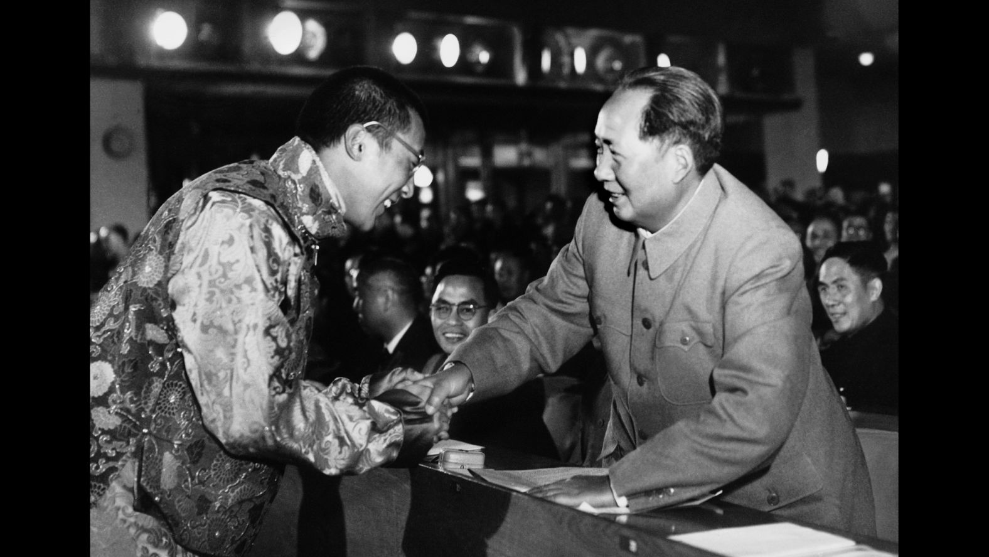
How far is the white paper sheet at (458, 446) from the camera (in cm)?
264.3
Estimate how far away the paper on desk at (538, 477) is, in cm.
211.9
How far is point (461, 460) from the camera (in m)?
2.375
